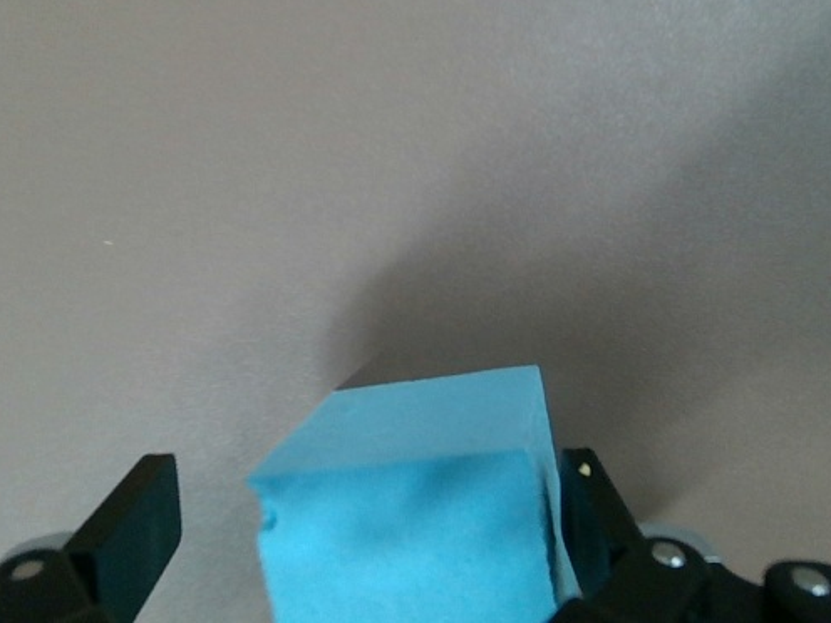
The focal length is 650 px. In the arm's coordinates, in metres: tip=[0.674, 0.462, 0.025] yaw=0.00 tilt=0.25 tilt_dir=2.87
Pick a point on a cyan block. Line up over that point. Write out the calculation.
Cyan block: at (418, 506)
Where the gripper would land: (371, 459)
Error right in the image ≈ 0.020 m
Error up in the image ≈ 0.006 m, after correcting for the viewing angle (in raw pixels, the point is below the landing spot)
Image right, in the arm's axes = (cos(yaw), sin(yaw)) = (cos(0.00), sin(0.00)) = (1.000, 0.000)
Image up, in the arm's axes = (-sin(yaw), cos(yaw)) = (0.000, 1.000)
Move = error right × image right + error up × image up = 0.020 × (1.000, 0.000) + 0.006 × (0.000, 1.000) = (0.020, 0.006) m
Goal = tip + move = (0.674, 0.462) + (0.020, 0.006) = (0.694, 0.468) m
Distance to move = √(0.020² + 0.006²) = 0.021 m
Lined up before the move (within 0.02 m)? 0.021 ≥ 0.02, so no
